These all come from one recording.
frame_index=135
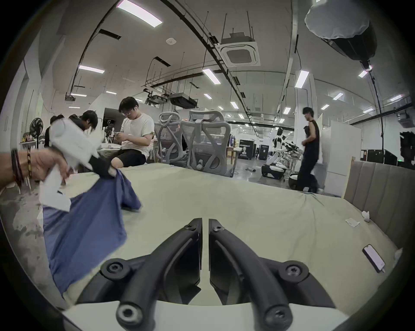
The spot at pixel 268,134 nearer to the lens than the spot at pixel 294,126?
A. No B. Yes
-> A
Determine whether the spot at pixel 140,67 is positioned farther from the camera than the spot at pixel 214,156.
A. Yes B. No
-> A
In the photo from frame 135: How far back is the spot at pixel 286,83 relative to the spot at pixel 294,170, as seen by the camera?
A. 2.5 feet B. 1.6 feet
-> A
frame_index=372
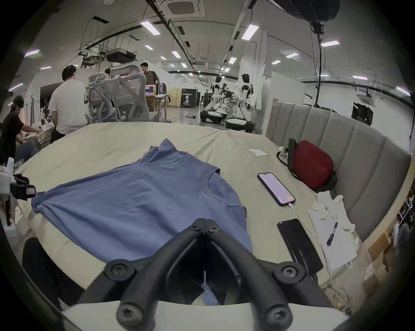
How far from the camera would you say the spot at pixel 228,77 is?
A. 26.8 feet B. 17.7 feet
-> B
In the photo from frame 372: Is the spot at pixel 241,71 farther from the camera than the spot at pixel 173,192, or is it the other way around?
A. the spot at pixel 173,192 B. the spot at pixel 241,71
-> B
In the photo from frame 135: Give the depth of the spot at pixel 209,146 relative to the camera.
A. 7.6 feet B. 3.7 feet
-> B
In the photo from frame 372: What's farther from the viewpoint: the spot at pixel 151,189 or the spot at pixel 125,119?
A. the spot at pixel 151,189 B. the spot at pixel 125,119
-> B
